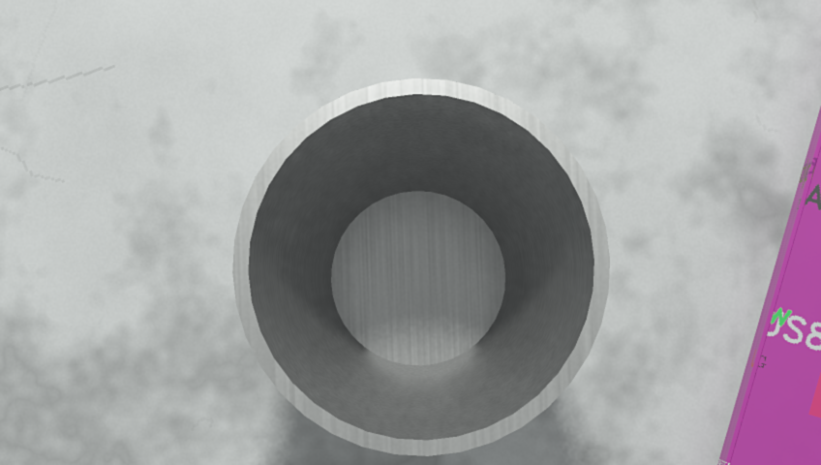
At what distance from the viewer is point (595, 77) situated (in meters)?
0.407

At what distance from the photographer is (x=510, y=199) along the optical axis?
0.357 m

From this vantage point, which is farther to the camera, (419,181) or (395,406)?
(419,181)

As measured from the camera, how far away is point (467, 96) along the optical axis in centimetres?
30.1

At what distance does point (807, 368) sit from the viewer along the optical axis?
390 mm

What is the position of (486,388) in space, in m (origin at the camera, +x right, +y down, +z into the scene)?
(0.016, 0.034, 0.336)

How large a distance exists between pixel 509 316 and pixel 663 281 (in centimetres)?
4.8

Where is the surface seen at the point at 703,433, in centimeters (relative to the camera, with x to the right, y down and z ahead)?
(7.5, 5.2, 40.2)

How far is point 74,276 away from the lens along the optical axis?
40.4cm

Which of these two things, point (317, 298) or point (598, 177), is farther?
point (598, 177)

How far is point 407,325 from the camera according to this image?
1.310ft

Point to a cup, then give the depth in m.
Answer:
(421, 266), 0.400 m

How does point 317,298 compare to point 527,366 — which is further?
point 317,298

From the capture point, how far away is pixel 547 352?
318 millimetres

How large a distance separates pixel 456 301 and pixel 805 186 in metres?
0.093

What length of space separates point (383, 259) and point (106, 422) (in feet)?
0.272

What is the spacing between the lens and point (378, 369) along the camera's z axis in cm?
37.7

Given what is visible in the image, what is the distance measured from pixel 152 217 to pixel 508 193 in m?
0.102
